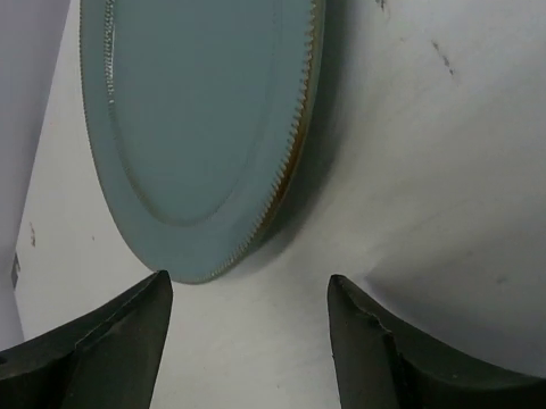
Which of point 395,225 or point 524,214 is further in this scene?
point 395,225

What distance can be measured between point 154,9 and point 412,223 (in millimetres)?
184

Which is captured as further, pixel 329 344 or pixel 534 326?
pixel 329 344

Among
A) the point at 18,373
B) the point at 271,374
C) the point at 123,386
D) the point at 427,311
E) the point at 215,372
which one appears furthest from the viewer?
the point at 215,372

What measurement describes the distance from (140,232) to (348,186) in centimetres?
14.4

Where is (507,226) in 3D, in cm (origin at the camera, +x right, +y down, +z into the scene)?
(6.0, 0.6, 11.4)

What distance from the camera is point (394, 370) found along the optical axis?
0.239 ft

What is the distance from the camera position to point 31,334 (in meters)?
0.690

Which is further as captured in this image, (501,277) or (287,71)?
(287,71)

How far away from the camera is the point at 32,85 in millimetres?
443

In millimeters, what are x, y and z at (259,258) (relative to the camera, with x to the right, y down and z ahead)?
(-6, 24, 198)

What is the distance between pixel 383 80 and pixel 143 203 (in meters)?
0.164

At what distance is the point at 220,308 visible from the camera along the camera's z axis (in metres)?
0.228

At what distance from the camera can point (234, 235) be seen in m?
0.182

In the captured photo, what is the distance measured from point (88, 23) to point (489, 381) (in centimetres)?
30.3

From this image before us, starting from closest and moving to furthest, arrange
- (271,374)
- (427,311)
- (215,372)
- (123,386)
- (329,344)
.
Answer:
(123,386), (427,311), (329,344), (271,374), (215,372)

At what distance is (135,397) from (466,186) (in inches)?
4.04

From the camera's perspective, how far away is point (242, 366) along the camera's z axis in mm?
215

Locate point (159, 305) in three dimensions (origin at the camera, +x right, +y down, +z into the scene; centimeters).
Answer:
(-3.4, 3.0, 13.0)

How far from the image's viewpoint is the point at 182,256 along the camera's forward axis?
0.218 m

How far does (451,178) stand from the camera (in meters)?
0.126

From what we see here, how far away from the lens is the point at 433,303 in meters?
0.132

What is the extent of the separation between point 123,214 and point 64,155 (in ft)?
0.653
